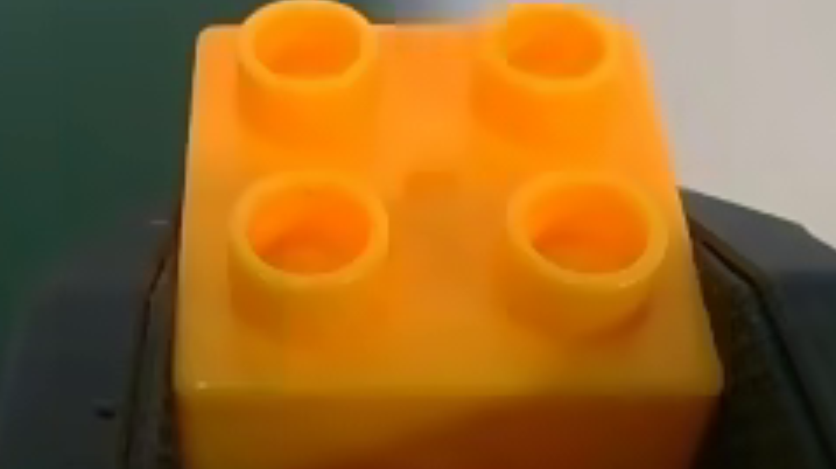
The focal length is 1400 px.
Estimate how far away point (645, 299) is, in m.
0.076
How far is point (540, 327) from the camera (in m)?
0.075
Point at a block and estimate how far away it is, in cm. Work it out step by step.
Position in the image: (445, 463)
Opposite edges: (180, 273), (690, 273)
Apparent size = 690 - 180 = 510 px
Actual size ≈ 2.9 cm
Depth = focal length * actual size / apparent size = 1400 * 2.9 / 510 = 8.0 cm
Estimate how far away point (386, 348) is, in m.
0.075
